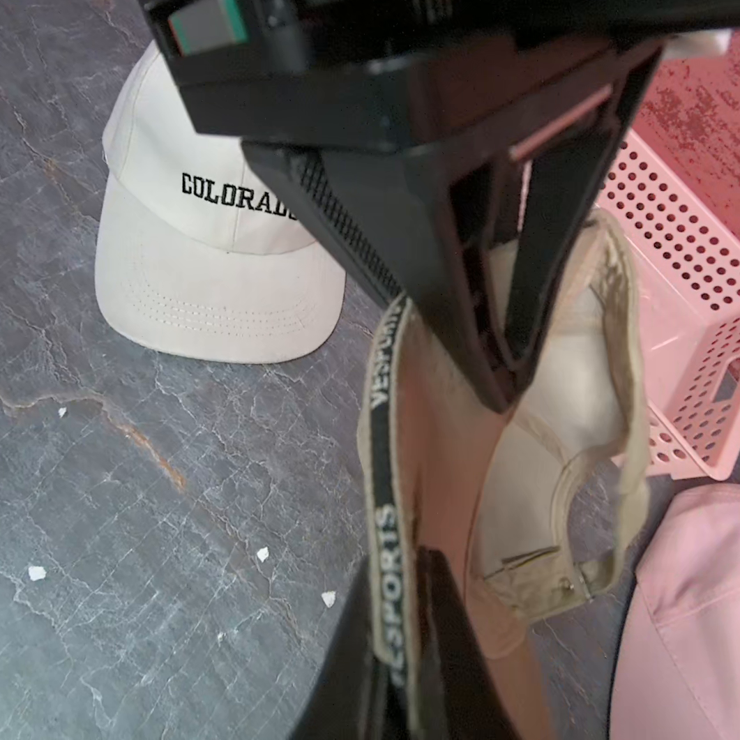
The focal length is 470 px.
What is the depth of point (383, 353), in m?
0.083
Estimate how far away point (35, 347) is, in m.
0.290
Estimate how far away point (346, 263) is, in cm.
9.4
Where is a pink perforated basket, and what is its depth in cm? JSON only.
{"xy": [715, 302], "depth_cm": 51.6}
